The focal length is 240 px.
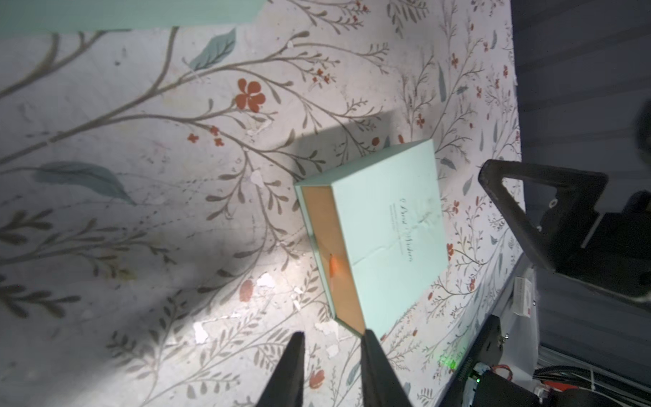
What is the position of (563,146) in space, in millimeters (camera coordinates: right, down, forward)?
(372, -84, 368)

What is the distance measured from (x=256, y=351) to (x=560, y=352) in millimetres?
694

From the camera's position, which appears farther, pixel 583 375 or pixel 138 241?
pixel 583 375

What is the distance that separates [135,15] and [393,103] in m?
0.158

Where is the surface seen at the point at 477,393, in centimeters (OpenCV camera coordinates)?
(17.1, 20.0, 26.3)

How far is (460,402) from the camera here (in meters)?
0.266

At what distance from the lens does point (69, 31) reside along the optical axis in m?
0.086

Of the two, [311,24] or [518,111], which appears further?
[518,111]

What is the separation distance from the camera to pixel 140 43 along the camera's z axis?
97 millimetres

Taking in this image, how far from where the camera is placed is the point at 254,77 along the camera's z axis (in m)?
0.124

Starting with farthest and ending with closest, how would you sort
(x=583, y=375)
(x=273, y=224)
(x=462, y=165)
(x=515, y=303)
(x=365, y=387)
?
(x=583, y=375)
(x=515, y=303)
(x=462, y=165)
(x=273, y=224)
(x=365, y=387)

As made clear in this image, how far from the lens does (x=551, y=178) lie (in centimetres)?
14.8

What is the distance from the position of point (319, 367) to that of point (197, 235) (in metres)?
0.112

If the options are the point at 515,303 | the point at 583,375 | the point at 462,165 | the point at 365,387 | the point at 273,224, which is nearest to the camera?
the point at 365,387

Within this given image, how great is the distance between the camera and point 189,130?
10.8cm

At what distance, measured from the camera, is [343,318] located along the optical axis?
5.86 inches

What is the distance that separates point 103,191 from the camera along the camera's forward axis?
0.092 metres

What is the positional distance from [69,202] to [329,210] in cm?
9.9

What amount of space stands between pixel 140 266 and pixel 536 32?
1.710 ft

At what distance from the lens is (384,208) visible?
0.431 feet

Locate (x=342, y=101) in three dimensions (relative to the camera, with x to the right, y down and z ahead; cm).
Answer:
(1.1, -6.2, 15.8)

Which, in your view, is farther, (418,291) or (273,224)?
(418,291)

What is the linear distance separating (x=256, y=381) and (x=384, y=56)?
0.216 metres
